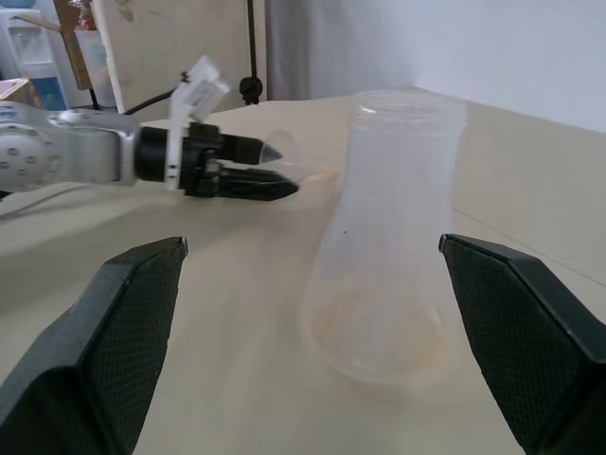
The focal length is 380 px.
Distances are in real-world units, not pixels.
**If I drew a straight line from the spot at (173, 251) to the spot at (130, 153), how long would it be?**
245 millimeters

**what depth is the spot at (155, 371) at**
79 millimeters

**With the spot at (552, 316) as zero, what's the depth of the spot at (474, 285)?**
23 millimeters

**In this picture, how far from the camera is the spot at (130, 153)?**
304 millimeters

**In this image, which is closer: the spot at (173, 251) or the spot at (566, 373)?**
The spot at (566, 373)

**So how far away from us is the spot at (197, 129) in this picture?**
309 millimeters

